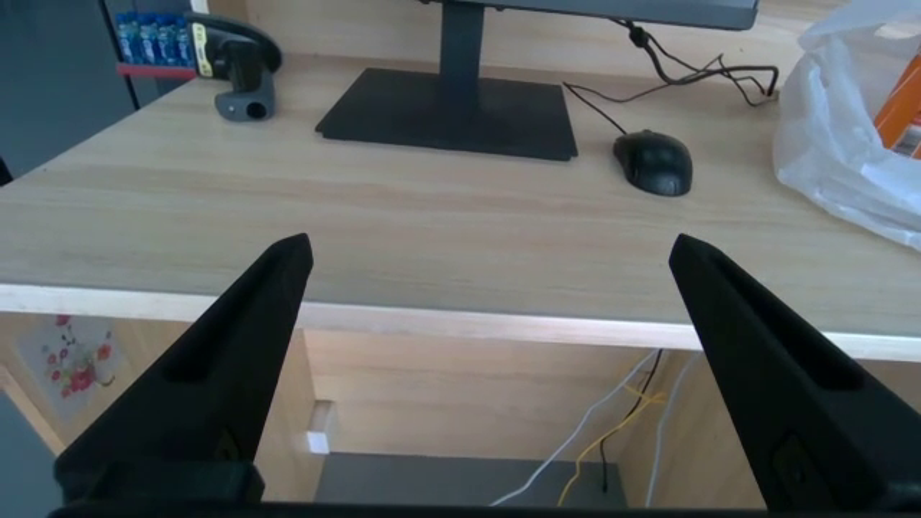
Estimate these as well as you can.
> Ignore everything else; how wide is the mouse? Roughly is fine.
I'd estimate 7 cm.
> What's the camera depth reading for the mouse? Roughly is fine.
38 cm, roughly.
